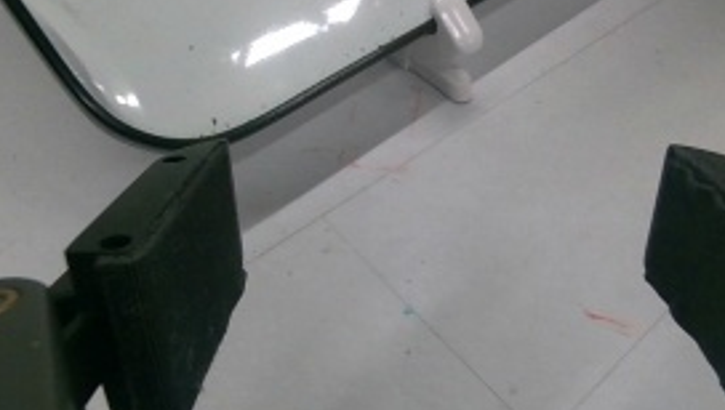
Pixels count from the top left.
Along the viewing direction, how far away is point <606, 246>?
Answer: 0.177 m.
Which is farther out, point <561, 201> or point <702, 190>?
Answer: Point <561, 201>.
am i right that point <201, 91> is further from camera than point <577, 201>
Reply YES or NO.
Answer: NO.
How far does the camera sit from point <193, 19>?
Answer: 0.164 m.
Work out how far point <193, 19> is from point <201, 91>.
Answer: 0.020 m.
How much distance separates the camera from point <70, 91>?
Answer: 0.152 m.
